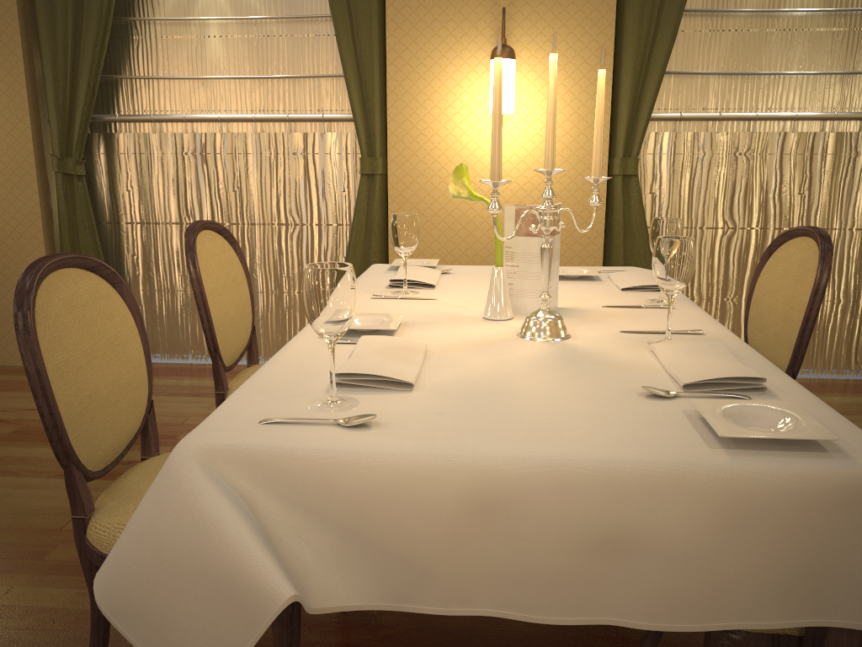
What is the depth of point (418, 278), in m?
2.347
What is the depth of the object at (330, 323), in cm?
119.0
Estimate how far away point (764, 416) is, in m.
1.082
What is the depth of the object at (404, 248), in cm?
214.3
